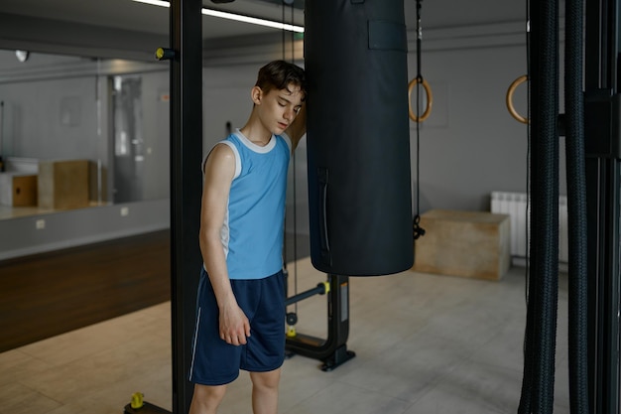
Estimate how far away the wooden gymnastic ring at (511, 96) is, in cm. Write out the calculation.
Edges: (522, 75), (523, 124)
Actual size ~ 24.6 cm
Size in pixels = sqrt((523 - 522)**2 + (124 - 75)**2) = 49 px
Focal length ~ 640 px
Distance from the camera = focal length * actual size / size in pixels = 640 * 24.6 / 49 = 321.3 cm
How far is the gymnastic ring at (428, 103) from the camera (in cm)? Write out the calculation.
Edges: (419, 77), (420, 122)
Actual size ~ 25.4 cm
Size in pixels = sqrt((420 - 419)**2 + (122 - 77)**2) = 45 px
Distance from the camera = focal length * actual size / size in pixels = 640 * 25.4 / 45 = 361.2 cm
